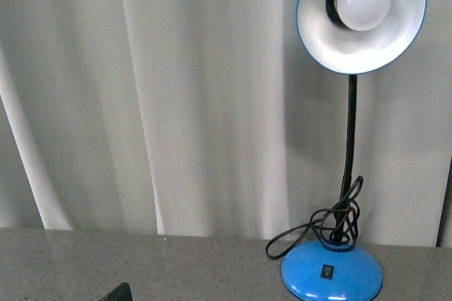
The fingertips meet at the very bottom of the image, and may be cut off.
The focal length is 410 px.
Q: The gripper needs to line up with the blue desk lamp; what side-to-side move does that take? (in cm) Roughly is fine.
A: 8 right
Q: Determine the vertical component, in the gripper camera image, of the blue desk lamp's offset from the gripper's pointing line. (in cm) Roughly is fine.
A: 5 up
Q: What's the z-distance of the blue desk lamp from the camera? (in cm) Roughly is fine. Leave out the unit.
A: 35
